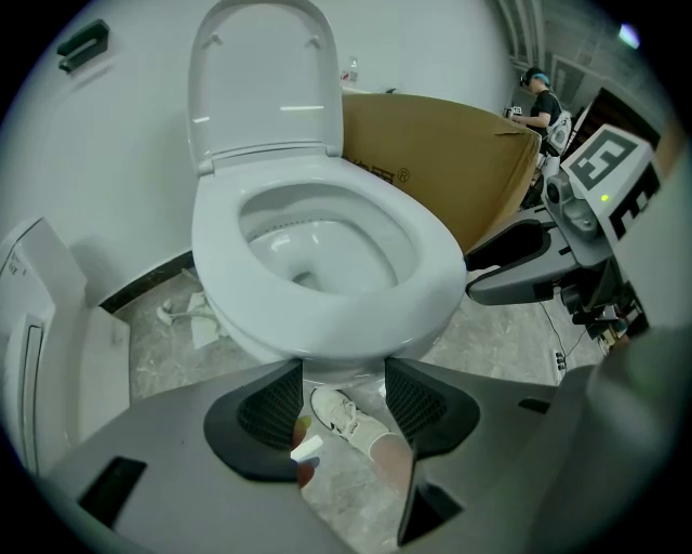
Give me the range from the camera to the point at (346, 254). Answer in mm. Approximately 425 mm.
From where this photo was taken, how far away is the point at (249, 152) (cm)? That's 30 cm.
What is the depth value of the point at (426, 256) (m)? Around 0.15 m.
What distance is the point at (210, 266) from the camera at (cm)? Maybe 11 cm.
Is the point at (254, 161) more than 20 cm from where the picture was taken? yes
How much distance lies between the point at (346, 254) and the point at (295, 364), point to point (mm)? Looks like 363 mm.
